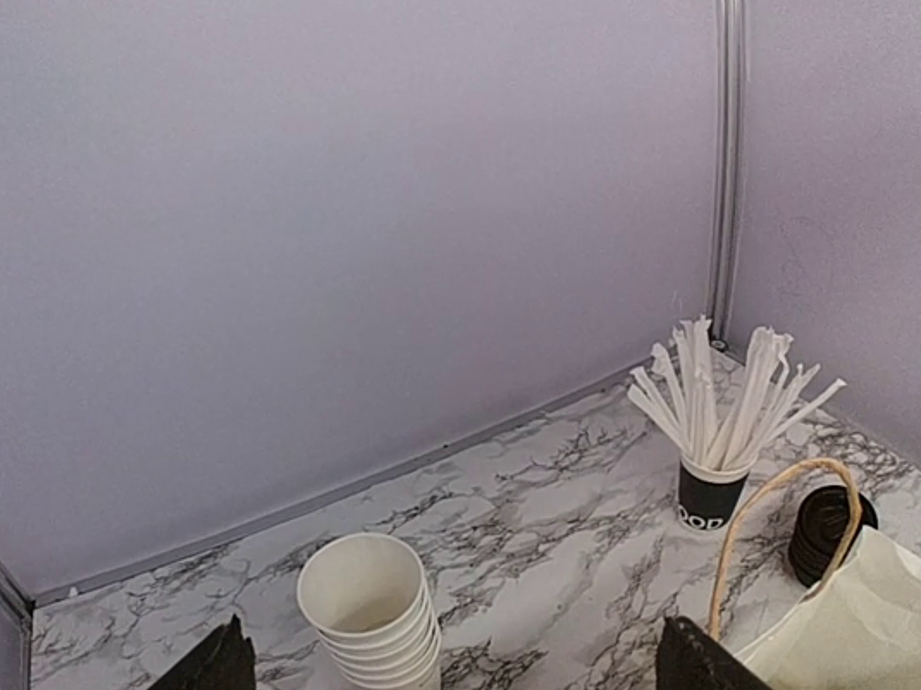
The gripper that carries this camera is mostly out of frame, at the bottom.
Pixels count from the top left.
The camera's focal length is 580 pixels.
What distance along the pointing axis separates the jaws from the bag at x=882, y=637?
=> 9.9 cm
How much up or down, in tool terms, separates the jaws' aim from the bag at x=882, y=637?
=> 17.3 cm down
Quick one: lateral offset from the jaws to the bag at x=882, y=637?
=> 26.0 cm right
